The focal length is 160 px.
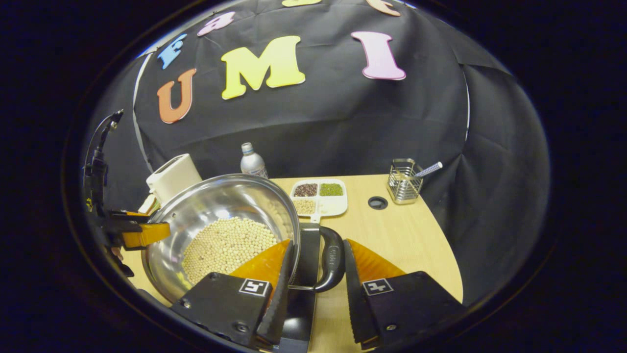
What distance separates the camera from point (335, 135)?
0.58 m

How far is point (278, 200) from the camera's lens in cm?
20.6

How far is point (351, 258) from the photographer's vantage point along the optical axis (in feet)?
0.34

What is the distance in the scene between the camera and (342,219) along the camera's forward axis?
1.188ft

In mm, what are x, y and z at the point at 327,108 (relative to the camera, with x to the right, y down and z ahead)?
(46, -299, 525)

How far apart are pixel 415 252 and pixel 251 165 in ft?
1.42

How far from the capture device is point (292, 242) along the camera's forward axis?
0.14 metres

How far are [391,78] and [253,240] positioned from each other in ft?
2.25

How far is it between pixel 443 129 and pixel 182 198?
2.957 feet

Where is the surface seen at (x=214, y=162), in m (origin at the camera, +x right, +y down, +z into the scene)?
(-0.496, -0.104, 0.663)

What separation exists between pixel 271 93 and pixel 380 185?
54.4 centimetres

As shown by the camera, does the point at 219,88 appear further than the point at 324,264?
Yes

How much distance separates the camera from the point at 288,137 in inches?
23.41

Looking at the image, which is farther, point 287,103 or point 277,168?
point 277,168

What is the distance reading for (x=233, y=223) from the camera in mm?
243

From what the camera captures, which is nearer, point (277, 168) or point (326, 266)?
point (326, 266)

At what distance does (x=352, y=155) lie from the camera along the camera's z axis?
2.044 ft

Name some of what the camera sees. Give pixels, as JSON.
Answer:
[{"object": "induction cooktop", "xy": [306, 255]}]
